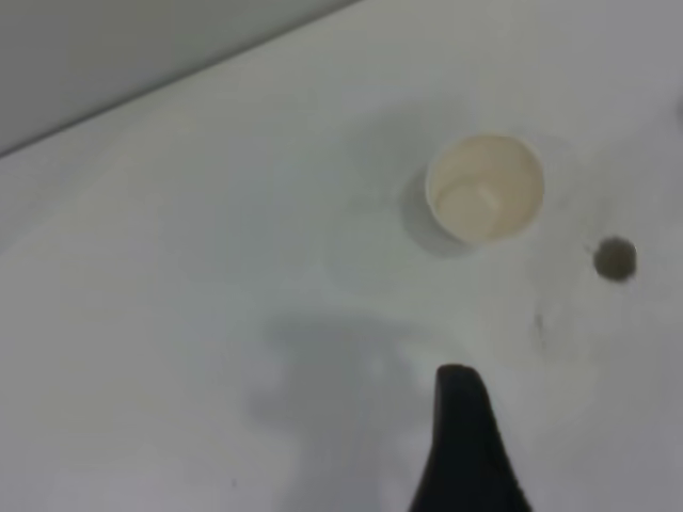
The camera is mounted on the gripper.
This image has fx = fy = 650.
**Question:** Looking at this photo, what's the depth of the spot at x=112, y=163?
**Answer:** Approximately 62.8 centimeters.

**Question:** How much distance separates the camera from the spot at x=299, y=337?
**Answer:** Approximately 59.7 centimeters.

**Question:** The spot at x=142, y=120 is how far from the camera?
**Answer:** Approximately 63.1 centimeters.

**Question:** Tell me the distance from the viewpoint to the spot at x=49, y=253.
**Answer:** Approximately 62.2 centimeters.

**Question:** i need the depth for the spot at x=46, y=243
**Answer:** Approximately 62.3 centimeters.

